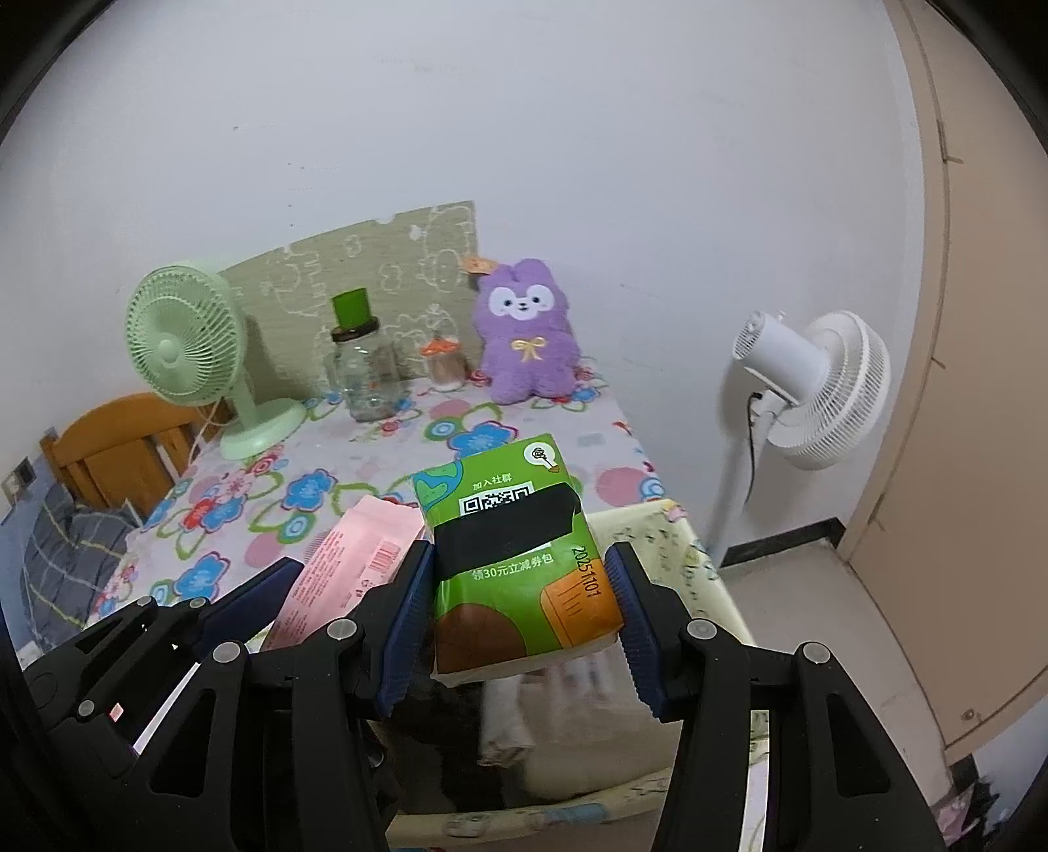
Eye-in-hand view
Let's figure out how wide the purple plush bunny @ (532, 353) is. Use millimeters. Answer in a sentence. The true width of the purple plush bunny @ (532, 353) is 124mm.
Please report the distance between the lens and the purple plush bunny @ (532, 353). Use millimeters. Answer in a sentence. From the look of it, the purple plush bunny @ (532, 353) is 524mm from the camera.
